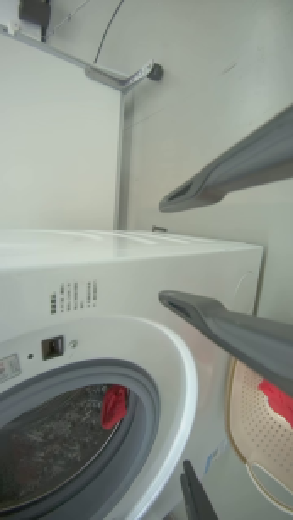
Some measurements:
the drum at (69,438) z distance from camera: 46.7 centimeters.
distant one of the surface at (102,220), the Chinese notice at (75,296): The surface at (102,220).
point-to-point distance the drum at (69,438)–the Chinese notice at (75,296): 50.1 centimeters.
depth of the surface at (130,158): 85.3 centimeters.
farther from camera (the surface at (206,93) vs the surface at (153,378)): The surface at (206,93).
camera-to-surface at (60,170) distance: 68.1 centimeters.
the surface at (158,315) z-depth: 25.9 centimeters.
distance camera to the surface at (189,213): 61.1 centimeters.
